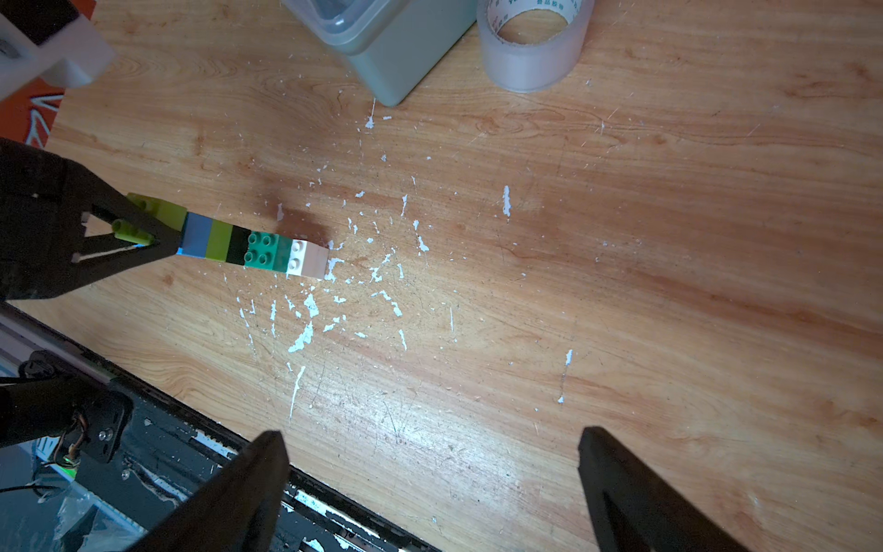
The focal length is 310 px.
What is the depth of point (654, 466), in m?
0.238
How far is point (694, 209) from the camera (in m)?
0.254
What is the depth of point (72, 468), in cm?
38.5
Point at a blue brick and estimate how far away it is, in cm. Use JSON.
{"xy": [197, 225], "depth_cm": 24.5}
